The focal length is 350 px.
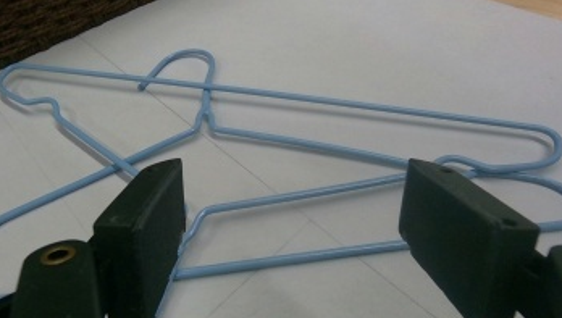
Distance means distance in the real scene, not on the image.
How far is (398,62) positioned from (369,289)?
18.7 cm

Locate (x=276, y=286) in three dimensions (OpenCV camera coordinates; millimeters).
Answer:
(-2, 61, 168)

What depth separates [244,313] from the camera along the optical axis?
159 millimetres

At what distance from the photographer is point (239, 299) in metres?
0.164

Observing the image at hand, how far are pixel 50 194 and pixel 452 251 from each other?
21.2cm

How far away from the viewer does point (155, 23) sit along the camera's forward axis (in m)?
0.330

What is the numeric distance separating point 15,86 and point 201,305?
9.66 inches

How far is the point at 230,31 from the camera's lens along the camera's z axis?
1.041 ft

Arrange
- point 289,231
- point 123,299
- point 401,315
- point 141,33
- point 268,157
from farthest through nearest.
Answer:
point 141,33, point 268,157, point 289,231, point 401,315, point 123,299

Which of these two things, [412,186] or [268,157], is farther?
[268,157]

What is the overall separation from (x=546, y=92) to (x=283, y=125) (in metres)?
0.186

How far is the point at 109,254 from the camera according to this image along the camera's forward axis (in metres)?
0.065

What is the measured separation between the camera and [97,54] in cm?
29.9

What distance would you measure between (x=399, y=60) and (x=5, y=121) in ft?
0.990

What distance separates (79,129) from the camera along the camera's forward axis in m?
0.240

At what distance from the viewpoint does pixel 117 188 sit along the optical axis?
0.676 ft

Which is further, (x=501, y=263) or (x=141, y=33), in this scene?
(x=141, y=33)

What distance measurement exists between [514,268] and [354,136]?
0.541 ft

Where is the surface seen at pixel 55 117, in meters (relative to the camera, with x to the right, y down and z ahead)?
(-0.163, -0.031, 0.245)

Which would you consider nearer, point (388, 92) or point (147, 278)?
point (147, 278)

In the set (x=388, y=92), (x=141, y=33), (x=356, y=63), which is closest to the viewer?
(x=388, y=92)

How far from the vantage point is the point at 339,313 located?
0.523 ft

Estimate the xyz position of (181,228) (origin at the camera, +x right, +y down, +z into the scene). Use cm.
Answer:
(-2.6, 1.8, 9.1)
